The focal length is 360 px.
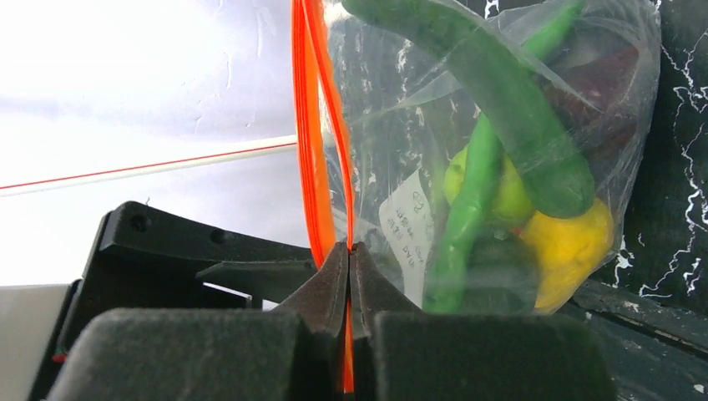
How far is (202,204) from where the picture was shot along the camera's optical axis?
0.63 m

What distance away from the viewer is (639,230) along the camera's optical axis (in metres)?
0.26

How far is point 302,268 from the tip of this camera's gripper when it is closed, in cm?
2.9

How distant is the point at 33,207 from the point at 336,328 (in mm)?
635

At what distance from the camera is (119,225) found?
0.14m

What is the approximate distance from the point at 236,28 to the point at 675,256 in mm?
640

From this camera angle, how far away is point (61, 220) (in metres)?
0.53

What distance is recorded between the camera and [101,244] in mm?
148

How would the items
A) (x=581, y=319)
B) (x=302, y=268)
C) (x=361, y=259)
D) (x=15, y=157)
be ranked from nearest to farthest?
(x=361, y=259), (x=302, y=268), (x=581, y=319), (x=15, y=157)

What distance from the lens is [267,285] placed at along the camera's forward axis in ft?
0.58

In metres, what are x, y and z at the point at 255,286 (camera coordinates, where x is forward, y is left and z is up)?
(0.178, 0.049, -0.041)

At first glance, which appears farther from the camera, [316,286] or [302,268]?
[302,268]

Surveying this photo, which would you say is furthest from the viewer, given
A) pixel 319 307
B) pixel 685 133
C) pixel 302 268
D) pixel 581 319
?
pixel 581 319

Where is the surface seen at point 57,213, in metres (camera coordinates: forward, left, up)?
(0.525, 0.436, -0.014)

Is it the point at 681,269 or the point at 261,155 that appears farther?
the point at 261,155

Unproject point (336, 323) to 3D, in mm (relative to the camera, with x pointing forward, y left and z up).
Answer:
(71, 4, -23)

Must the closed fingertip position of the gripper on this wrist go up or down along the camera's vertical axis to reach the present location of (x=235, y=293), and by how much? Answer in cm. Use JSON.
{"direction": "down", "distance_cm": 2.9}

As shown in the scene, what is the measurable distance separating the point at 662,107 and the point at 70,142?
67.7 centimetres

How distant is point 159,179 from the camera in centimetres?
58.8

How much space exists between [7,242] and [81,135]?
7.01 inches

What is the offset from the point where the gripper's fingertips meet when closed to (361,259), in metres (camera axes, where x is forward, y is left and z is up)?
(-0.027, -0.004, 0.001)

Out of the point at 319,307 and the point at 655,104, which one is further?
the point at 655,104

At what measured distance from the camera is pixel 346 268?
0.372ft

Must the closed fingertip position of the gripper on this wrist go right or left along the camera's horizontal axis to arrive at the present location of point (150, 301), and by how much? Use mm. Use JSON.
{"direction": "left", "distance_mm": 86}

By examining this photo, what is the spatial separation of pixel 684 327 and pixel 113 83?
705 mm

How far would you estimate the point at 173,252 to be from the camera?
0.501 feet

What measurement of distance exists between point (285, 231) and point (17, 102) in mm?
443
